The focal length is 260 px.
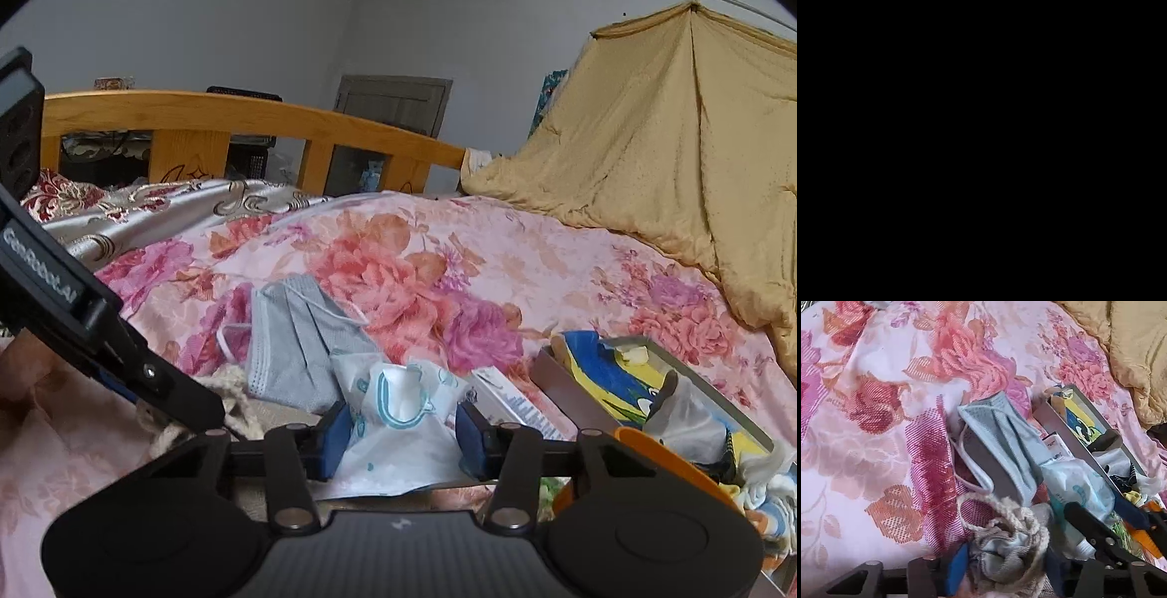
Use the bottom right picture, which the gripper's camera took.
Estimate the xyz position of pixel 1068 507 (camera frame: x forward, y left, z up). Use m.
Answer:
(0.194, -0.067, -0.045)

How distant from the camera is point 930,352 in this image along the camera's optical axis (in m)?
0.23

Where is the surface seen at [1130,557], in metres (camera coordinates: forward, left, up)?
(0.146, -0.099, -0.071)

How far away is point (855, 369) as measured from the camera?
0.16 meters

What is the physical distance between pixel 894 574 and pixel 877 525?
58mm

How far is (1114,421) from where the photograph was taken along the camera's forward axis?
0.69 metres

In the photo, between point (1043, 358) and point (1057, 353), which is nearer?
point (1043, 358)

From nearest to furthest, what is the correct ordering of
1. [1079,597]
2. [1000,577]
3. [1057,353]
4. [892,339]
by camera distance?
[1079,597]
[1000,577]
[892,339]
[1057,353]

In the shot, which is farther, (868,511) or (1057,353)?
(1057,353)

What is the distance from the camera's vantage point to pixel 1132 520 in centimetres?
19.6

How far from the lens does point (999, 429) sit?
0.614ft

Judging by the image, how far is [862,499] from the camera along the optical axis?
13.7 cm

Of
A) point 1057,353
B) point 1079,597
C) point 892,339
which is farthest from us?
point 1057,353

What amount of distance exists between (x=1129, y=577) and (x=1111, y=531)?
102 millimetres

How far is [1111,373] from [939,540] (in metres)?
0.86

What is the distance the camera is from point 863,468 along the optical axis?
5.51 inches

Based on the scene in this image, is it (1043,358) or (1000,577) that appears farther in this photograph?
(1043,358)

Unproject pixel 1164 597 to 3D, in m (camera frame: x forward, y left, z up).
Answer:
(0.055, -0.054, -0.043)

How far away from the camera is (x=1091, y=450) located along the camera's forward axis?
457 millimetres

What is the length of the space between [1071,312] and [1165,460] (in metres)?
0.58

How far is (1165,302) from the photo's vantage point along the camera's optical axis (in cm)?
83.7

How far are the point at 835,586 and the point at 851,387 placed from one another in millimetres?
128

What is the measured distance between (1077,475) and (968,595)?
12.3cm
